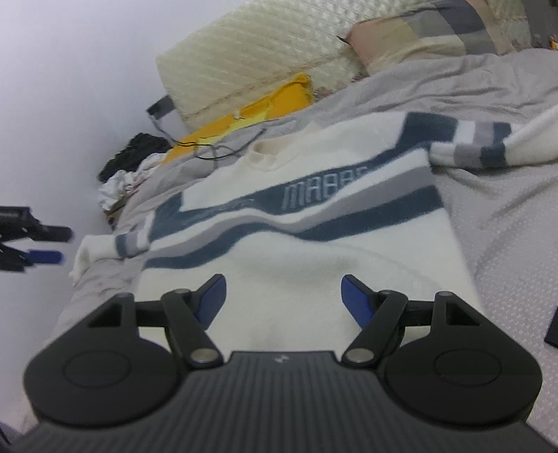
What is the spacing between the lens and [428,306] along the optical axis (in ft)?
0.27

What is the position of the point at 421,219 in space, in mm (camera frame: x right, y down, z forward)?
(139, -6, 233)

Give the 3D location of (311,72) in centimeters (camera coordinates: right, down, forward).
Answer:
(13.0, -61.8, 93.8)

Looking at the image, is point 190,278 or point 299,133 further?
point 299,133

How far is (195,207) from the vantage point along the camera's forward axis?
20.09 inches

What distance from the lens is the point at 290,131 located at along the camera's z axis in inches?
24.40

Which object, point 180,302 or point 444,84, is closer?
point 180,302

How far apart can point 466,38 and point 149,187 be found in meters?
1.22

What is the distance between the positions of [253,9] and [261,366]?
119.6cm

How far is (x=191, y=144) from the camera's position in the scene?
36.27 inches

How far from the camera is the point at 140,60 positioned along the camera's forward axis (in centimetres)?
94.8

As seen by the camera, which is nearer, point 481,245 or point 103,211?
point 481,245

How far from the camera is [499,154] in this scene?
22.5cm

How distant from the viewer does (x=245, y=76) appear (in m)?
0.99

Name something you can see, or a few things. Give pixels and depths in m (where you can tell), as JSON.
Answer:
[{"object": "yellow cloth", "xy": [243, 117]}, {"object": "grey bedsheet", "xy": [511, 217], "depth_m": 0.187}, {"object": "patchwork pillow", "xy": [422, 35], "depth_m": 0.629}, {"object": "cream quilted headboard", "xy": [250, 56], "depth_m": 0.938}, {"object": "cream sweater", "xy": [315, 252], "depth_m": 0.238}]

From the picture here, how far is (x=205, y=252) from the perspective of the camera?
33.0cm

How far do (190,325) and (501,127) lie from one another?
47.0cm

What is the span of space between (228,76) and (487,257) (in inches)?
44.64
